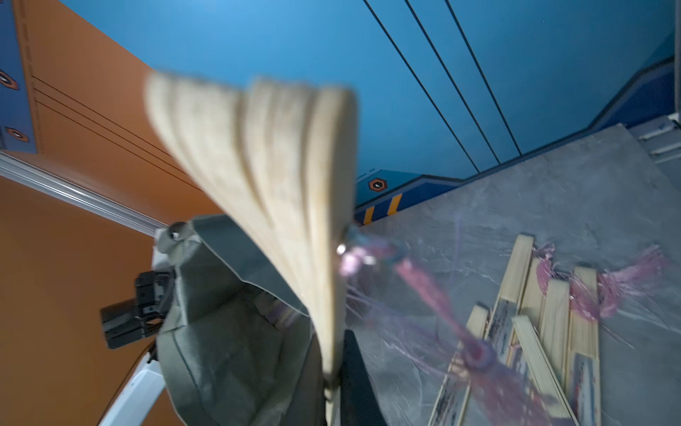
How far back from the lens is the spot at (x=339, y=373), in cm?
Close to 7.5 cm.
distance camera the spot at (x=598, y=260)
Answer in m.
Approximately 0.319 m.
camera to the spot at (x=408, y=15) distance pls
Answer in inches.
The camera is 12.1 in from the spot at (x=408, y=15).
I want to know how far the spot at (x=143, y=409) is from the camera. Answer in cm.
Estimated at 45.0 cm.
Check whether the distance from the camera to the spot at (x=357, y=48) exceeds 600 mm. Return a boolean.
false
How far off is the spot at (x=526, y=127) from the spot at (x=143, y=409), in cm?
Somewhere around 84.4 cm.
